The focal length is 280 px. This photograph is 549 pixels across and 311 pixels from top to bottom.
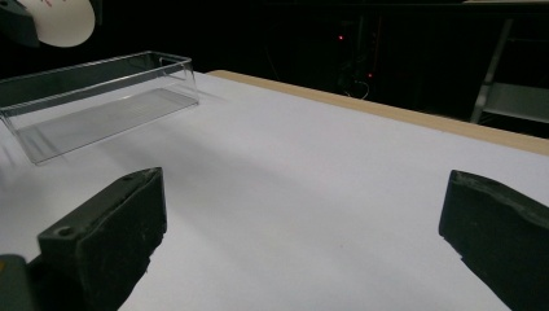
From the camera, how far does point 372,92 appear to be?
1695mm

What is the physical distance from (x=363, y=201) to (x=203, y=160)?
19.1 centimetres

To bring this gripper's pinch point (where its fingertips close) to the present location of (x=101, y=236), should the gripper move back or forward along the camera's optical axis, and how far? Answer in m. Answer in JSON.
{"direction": "back", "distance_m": 0.054}

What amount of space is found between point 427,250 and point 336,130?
0.209m

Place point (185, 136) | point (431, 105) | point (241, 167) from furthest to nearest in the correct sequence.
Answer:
point (431, 105) > point (185, 136) > point (241, 167)

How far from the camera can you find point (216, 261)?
216 millimetres

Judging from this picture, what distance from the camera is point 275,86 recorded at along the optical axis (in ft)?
1.957

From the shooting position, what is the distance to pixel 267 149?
1.163 feet

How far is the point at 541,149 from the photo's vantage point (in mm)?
347

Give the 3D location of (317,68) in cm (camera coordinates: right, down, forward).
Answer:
(25.0, -49.8, 160.4)

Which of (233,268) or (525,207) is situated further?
(233,268)

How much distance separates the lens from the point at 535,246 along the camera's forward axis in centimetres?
6.5

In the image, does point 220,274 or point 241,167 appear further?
point 241,167

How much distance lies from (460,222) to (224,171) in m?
0.260

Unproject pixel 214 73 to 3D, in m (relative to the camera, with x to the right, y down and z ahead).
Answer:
(-0.147, -0.202, 0.691)

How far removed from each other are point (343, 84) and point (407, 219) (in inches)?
60.43

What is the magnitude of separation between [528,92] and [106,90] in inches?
66.27

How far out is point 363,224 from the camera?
0.238 meters

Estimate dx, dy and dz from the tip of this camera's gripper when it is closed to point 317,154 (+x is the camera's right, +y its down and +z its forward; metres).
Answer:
(0.043, -0.007, 0.224)

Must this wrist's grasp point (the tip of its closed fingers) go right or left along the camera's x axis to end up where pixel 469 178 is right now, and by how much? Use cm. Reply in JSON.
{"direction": "right", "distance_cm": 5.0}

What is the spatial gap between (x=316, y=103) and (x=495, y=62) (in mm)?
1294

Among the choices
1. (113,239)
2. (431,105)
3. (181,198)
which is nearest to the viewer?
(113,239)

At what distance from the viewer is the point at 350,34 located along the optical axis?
5.097 ft

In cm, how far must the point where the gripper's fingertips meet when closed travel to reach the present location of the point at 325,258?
12.6

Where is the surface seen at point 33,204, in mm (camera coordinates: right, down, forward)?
(-251, 51, 291)

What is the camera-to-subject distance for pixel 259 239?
23.2 cm

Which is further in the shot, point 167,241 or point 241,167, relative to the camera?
point 241,167
